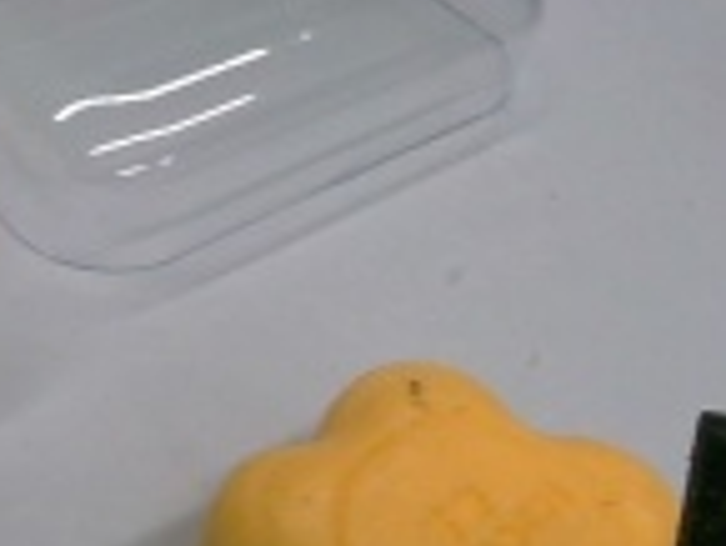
<question>What's the straight distance from point x=277, y=393 over to point x=312, y=122, in m? Answer in JSON.</question>
<answer>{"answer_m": 0.074}</answer>
<question>Please determine how far apart point x=463, y=298 and point x=483, y=252 are. (in m) Answer in JSON.</question>
<answer>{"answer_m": 0.014}</answer>
<question>I'd like to know the distance between point x=638, y=368 and point x=67, y=137. (in m) Answer in JSON.</question>
<answer>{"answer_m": 0.117}</answer>
<question>Could you estimate how far point x=312, y=122 is from the camera, in m? Answer in JSON.</question>
<answer>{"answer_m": 0.238}</answer>
<question>Point x=638, y=368 is how far from the camera, in m? Answer in JSON.</question>
<answer>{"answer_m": 0.212}</answer>
<question>camera to point x=67, y=137 longer than camera to point x=277, y=393? Answer in JSON.</question>
<answer>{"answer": true}</answer>
<question>How far from the camera would you say point x=498, y=267 is, in m? Answer in JSON.</question>
<answer>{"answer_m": 0.222}</answer>
